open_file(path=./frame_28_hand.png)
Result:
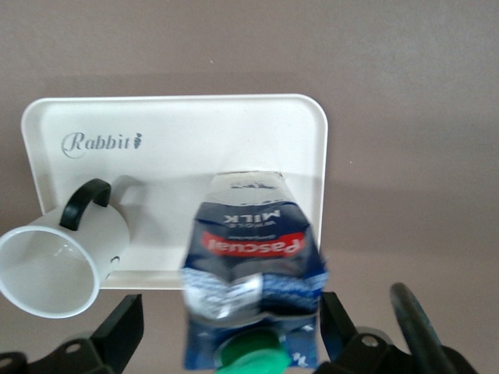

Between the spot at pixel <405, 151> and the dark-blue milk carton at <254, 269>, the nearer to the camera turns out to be the dark-blue milk carton at <254, 269>.
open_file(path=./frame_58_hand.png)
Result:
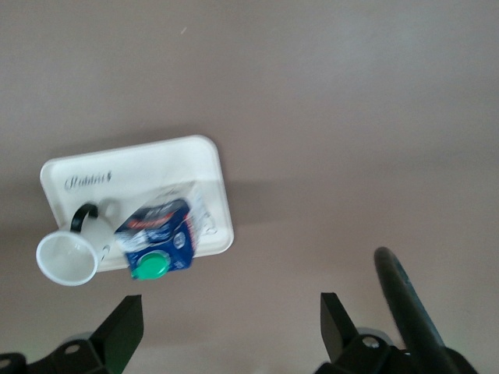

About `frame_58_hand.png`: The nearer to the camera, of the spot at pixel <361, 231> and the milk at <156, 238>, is the milk at <156, 238>.
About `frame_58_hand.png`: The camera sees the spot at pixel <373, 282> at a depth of 60.6 cm.
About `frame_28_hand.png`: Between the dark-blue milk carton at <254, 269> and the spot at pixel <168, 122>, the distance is 21.6 cm.
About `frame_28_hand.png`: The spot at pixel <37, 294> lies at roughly 28.8 cm from the camera.
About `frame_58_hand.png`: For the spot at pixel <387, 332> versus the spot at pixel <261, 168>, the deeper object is the spot at pixel <387, 332>.
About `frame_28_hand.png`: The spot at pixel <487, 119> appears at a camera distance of 30.5 cm.
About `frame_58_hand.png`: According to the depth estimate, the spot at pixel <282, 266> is 59.2 cm from the camera.
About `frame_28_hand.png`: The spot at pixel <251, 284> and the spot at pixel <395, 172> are 25.5 cm apart.
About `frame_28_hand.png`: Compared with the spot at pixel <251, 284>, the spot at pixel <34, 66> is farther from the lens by 16.7 cm.
